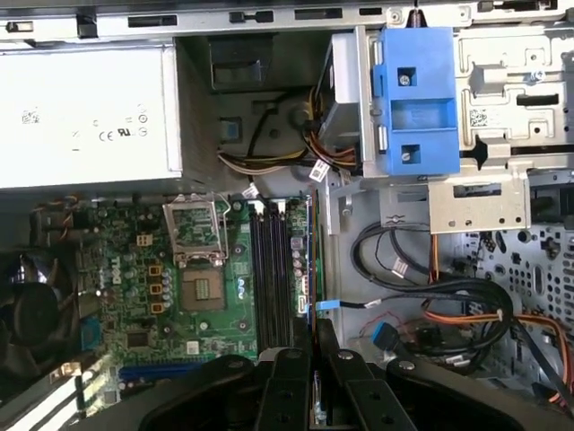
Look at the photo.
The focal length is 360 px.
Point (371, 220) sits 14.3 inches from the camera.
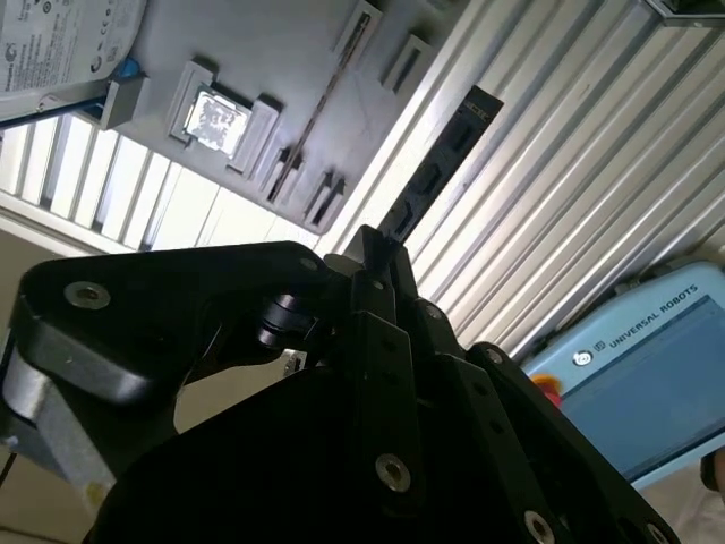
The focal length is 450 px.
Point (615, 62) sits 11.8 inches from the camera.
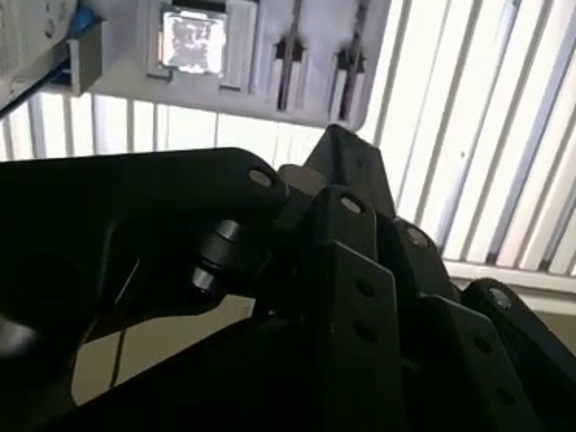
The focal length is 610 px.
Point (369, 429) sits 2.7 inches from the camera.
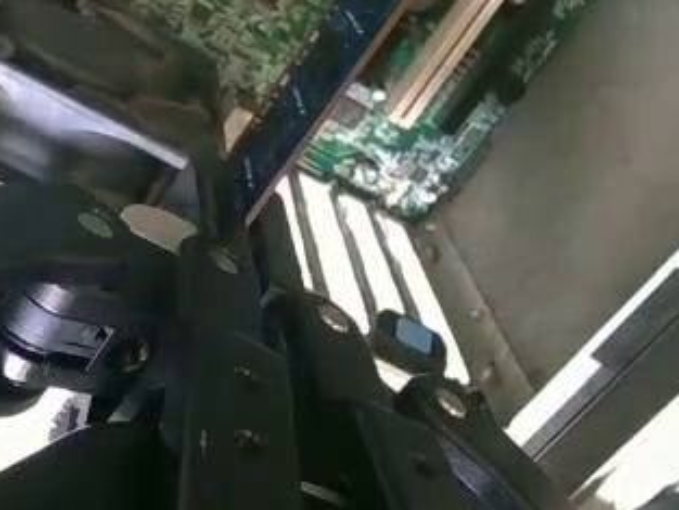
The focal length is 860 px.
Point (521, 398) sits 11.2 inches from the camera.
